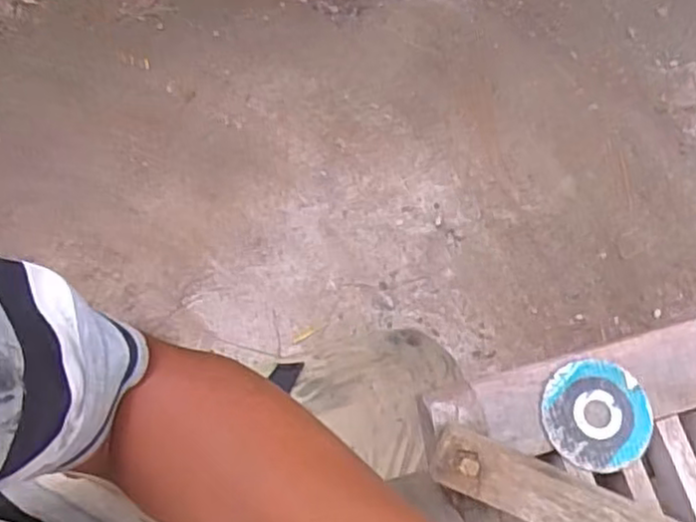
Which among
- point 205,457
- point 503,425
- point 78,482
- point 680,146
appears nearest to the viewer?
point 205,457

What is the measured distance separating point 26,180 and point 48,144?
2.54 inches

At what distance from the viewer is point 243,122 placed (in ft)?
3.53

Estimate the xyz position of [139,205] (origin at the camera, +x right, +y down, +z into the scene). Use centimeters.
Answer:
(-30.1, -8.0, 102.2)

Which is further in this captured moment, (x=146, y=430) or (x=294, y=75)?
(x=294, y=75)

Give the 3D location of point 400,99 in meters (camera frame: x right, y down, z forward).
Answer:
(0.081, -0.248, 1.089)

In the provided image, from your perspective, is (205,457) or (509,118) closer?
(205,457)

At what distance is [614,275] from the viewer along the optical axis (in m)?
0.95

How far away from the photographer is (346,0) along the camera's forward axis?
121.5cm

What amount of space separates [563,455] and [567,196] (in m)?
0.68

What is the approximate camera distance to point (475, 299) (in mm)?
945

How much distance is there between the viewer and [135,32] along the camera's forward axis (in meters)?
1.18

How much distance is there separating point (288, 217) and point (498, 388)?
63.8 cm

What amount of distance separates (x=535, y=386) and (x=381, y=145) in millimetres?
702

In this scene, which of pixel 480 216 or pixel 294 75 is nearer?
pixel 480 216

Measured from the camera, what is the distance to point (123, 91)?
3.683 ft

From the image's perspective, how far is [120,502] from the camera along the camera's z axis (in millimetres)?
493

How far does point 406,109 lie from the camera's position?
108.4 cm

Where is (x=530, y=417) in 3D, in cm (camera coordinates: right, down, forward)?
(10.3, 8.9, 40.1)

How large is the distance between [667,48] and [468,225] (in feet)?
1.62

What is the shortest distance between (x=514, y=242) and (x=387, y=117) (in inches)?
10.81

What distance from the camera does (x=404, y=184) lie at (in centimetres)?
102.4

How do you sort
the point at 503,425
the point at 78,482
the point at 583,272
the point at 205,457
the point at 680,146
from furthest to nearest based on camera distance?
the point at 680,146 → the point at 583,272 → the point at 78,482 → the point at 503,425 → the point at 205,457
